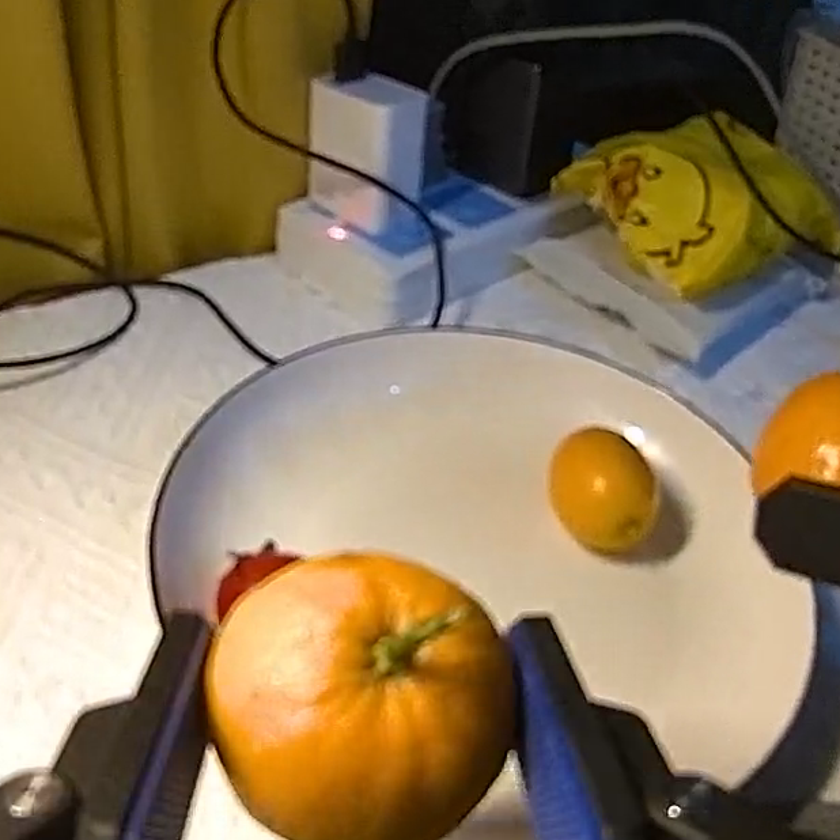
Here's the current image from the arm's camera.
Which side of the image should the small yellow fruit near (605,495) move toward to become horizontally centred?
left
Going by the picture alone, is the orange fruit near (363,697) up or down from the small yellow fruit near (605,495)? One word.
down
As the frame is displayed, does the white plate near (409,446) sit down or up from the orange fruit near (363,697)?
up
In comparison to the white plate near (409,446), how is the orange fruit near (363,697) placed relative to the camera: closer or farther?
closer
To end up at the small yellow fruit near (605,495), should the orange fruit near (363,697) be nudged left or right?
right
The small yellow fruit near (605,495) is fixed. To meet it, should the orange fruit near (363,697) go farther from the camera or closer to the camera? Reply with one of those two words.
farther
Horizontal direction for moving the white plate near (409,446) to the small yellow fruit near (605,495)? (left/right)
right
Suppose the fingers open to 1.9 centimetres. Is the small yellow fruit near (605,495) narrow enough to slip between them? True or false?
False
